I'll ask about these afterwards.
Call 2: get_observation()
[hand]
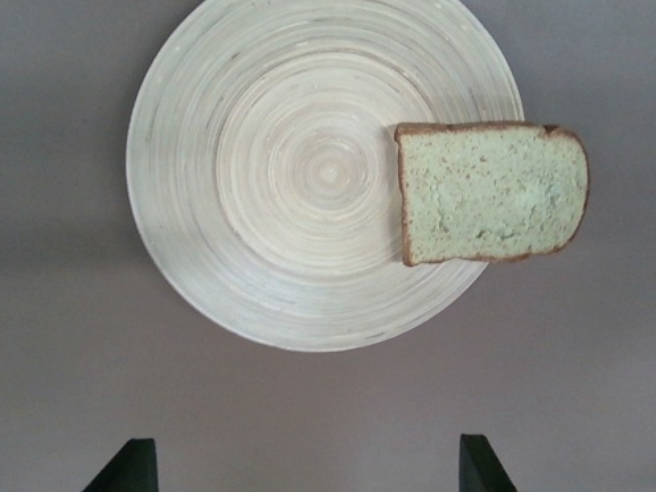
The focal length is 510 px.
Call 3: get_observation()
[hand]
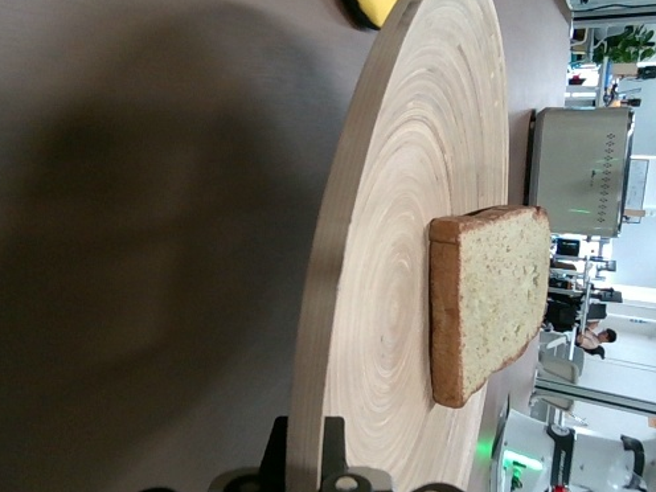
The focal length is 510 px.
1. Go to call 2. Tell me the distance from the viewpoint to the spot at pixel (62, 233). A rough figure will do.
411 mm
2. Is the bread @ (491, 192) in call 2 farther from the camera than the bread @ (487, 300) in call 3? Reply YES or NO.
YES
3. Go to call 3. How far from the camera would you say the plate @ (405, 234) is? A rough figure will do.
251 mm
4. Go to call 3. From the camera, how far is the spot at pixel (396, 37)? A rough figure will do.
152 mm
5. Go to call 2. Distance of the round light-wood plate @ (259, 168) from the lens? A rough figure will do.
406 mm
